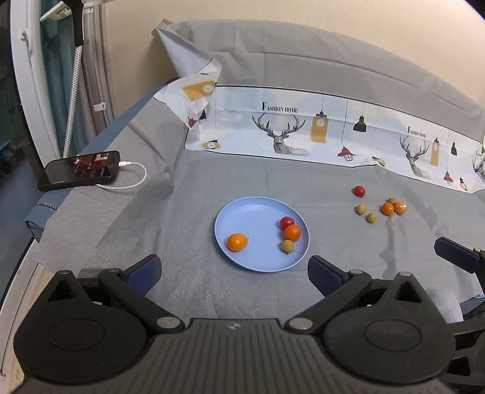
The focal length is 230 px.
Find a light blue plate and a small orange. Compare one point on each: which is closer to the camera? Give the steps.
Light blue plate: at (253, 216), depth ~ 49.9 cm
Small orange: at (236, 242), depth ~ 41.9 cm
Comparison: 41.9 < 49.9
Closer to the camera: small orange
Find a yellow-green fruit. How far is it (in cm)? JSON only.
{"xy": [287, 245], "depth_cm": 43.1}
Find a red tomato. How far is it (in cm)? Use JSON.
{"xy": [287, 220], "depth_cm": 47.1}
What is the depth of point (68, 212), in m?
0.264
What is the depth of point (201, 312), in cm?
34.4
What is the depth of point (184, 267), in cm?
40.0
